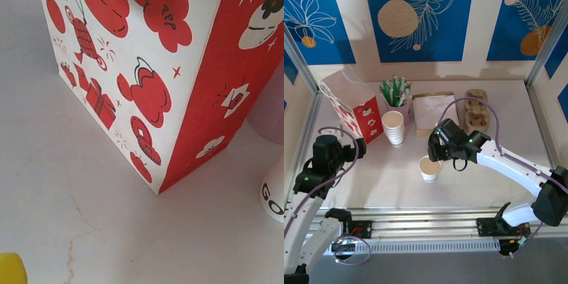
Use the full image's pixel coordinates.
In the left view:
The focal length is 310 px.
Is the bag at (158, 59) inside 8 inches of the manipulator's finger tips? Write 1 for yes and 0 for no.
1
